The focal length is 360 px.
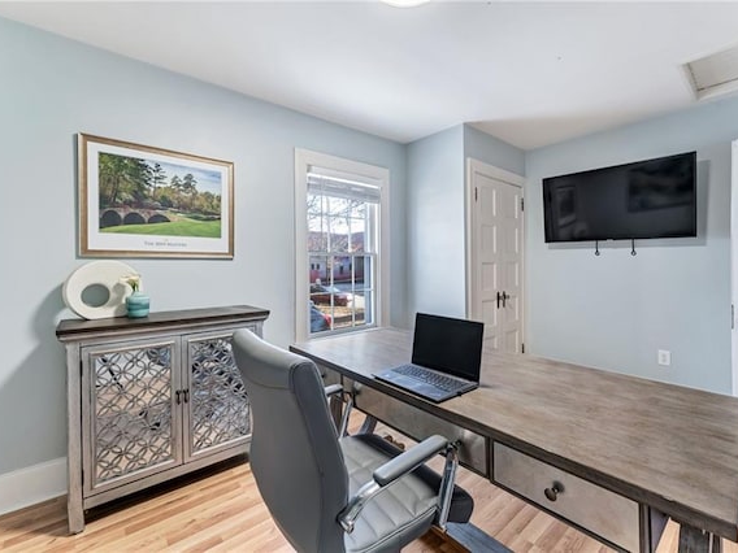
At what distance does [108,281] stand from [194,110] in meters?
1.22

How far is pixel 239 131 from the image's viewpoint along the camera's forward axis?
8.56 feet

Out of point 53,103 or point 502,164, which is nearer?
point 53,103

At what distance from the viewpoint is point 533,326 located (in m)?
3.92

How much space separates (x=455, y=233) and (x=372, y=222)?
812 millimetres

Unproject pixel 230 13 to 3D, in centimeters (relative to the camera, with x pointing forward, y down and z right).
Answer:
(179, -130, -68)

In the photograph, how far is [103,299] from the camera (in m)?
2.10

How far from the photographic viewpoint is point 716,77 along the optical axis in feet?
8.28

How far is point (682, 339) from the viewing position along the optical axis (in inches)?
114

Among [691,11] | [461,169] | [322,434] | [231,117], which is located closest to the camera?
[322,434]

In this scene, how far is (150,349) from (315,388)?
146cm

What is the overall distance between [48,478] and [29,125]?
1.87m

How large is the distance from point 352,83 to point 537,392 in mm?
2215

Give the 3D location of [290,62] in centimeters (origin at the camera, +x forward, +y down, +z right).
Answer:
(220, -131, -48)

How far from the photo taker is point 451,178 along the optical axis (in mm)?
3268

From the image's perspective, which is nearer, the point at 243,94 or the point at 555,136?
the point at 243,94

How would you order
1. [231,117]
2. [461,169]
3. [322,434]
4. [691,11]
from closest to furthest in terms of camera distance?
[322,434]
[691,11]
[231,117]
[461,169]

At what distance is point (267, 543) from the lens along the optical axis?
1.63 meters

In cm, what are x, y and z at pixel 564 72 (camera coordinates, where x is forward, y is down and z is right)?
(230, -133, 128)

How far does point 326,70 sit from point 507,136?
2.03 meters

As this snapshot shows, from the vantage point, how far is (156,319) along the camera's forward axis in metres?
1.96

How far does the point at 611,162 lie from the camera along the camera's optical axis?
3.29 m

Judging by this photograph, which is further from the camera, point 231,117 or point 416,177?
point 416,177
